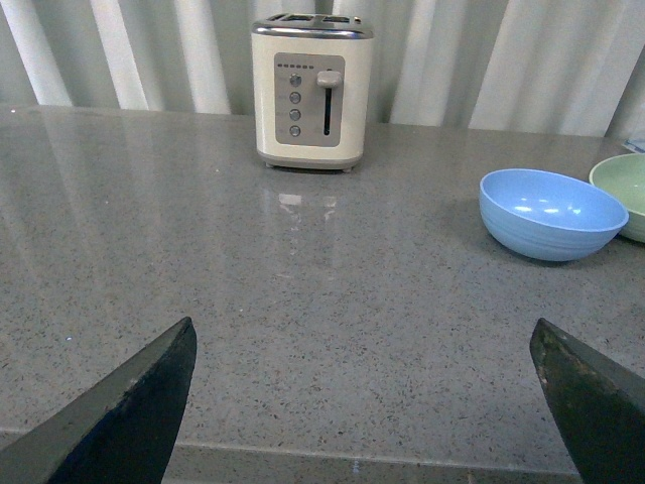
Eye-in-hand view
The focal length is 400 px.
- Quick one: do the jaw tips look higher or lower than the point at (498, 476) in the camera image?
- The jaw tips are higher in the camera image.
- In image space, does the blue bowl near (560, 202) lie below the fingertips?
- No.
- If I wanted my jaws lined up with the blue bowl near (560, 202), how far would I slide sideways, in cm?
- It's 25.0 cm to the right.
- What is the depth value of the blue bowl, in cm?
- 43.2 cm or so.
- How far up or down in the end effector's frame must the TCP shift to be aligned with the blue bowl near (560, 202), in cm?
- It's 10.4 cm down in the gripper's frame.
